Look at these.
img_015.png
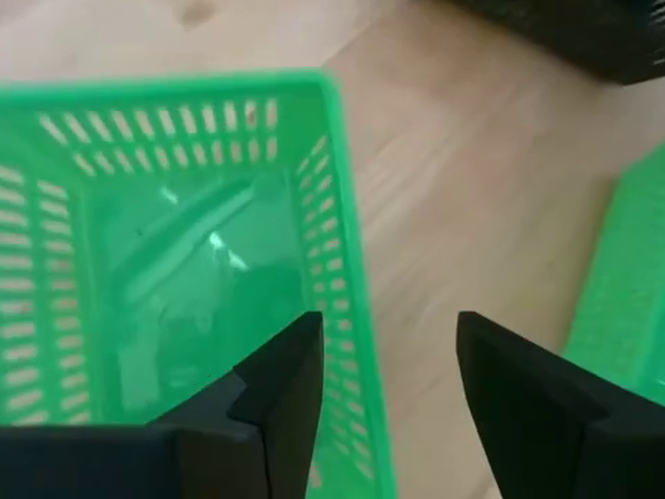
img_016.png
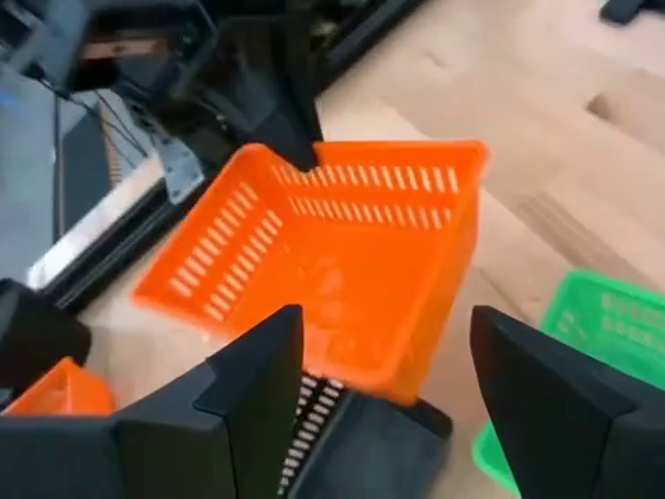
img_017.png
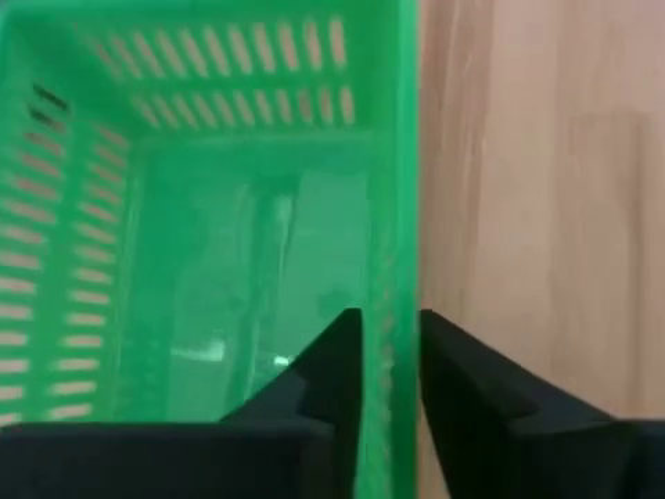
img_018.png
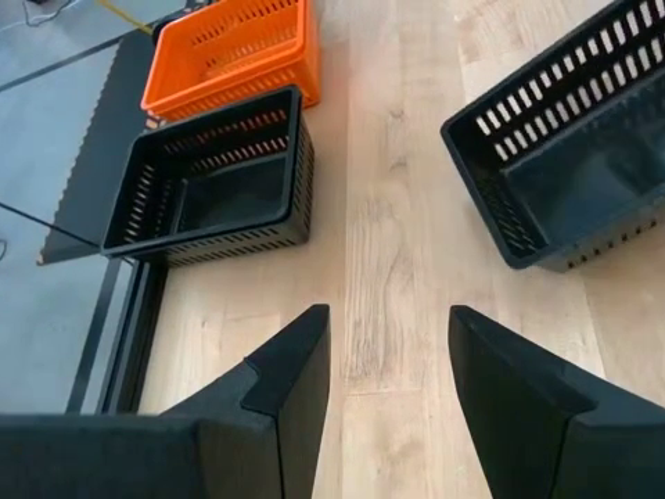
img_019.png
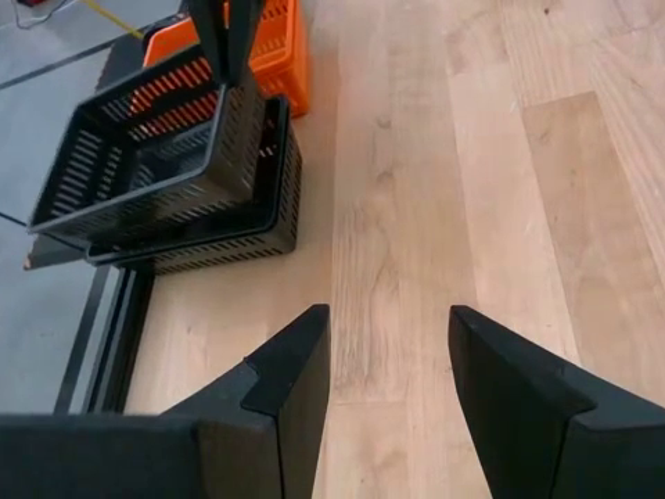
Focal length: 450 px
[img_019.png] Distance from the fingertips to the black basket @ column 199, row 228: 212 millimetres.
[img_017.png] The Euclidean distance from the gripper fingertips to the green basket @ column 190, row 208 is 91 millimetres.
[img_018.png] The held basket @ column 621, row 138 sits 274 millimetres from the camera.
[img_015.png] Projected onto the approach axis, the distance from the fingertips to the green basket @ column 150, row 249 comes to 79 millimetres.
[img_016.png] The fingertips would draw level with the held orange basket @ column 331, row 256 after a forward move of 153 millimetres.
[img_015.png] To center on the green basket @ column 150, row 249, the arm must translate left.
